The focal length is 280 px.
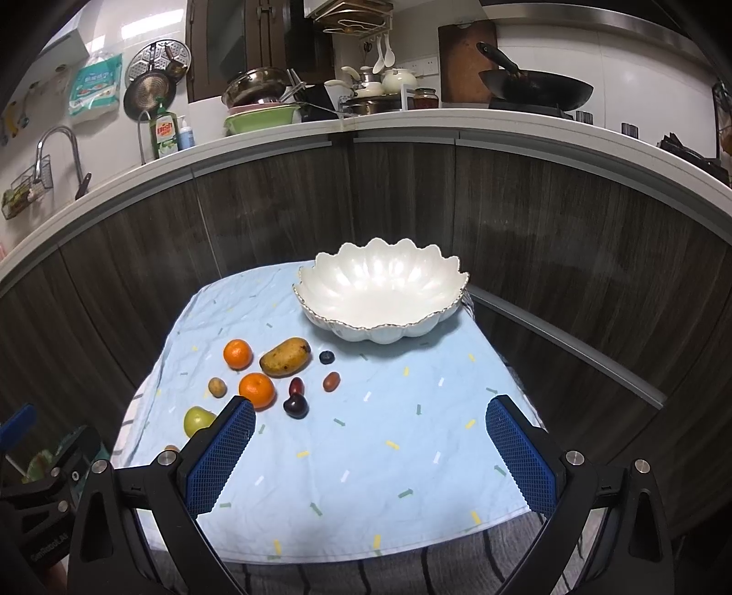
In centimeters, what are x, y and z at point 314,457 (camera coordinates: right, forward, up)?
(-6.0, 27.4, -15.5)

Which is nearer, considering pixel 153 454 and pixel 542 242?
pixel 153 454

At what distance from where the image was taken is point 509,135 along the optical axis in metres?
0.376

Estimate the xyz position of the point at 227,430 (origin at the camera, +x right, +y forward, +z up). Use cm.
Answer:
(-4.9, 8.2, -4.0)

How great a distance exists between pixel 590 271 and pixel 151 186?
2.973 ft

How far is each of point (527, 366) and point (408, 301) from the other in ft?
1.106

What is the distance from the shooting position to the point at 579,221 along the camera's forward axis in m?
0.353

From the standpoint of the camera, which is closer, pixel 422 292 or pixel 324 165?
pixel 422 292

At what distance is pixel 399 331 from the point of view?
1.166 ft

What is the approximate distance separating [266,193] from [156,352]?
0.535 meters

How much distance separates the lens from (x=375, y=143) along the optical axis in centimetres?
63.6

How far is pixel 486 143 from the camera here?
0.422 meters

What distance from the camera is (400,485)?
0.240m

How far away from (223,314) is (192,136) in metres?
0.840

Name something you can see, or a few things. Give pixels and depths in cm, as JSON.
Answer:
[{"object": "apple", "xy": [197, 420], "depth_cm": 26.4}, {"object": "cloth", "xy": [366, 448], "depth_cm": 28.1}, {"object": "empty bowl", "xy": [381, 293], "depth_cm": 52.1}]

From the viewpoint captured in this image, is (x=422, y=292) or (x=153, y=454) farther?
(x=422, y=292)

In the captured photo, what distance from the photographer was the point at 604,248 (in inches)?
13.13

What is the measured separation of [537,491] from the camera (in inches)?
2.40
